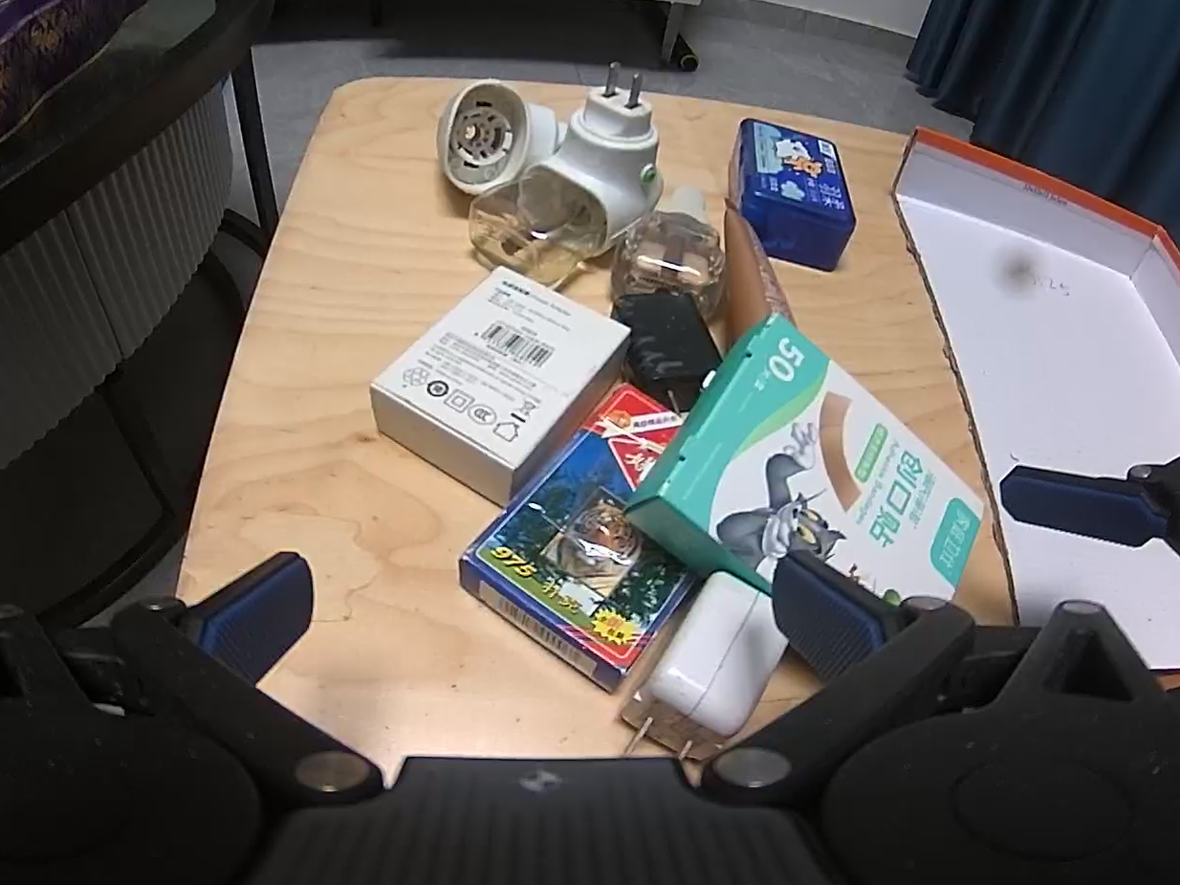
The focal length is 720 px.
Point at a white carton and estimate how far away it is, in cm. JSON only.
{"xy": [500, 379], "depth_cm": 23.1}
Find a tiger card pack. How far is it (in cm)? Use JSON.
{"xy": [578, 564], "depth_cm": 19.9}
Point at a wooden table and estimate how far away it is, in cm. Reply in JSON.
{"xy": [316, 507], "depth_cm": 22.2}
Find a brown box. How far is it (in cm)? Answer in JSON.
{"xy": [752, 276], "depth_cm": 26.5}
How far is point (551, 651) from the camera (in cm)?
19.6
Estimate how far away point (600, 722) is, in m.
0.186
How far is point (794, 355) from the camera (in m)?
0.195
